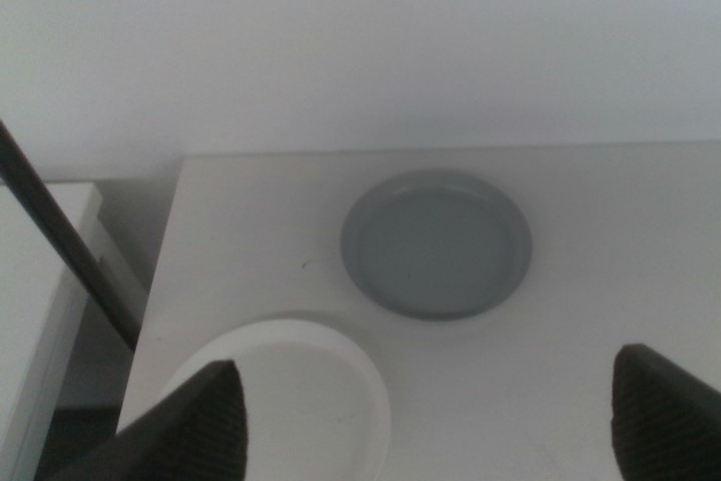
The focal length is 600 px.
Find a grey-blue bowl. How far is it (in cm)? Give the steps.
Pixel: (437, 243)
Edges: (341, 245), (530, 245)
Size in pixels = 530 - 341 = 189 px
Physical size ~ 18.8 cm
Distance from the camera = focal length * physical size / size in pixels = 600 * 18.8 / 189 = 59.7 cm
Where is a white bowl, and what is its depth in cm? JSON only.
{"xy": [289, 400], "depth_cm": 50.4}
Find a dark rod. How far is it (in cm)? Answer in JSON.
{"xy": [55, 213], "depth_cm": 43.1}
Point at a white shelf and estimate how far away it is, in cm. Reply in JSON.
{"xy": [27, 307], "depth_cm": 55.1}
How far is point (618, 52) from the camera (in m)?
0.600
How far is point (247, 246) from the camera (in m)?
0.602
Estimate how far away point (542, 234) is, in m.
0.620
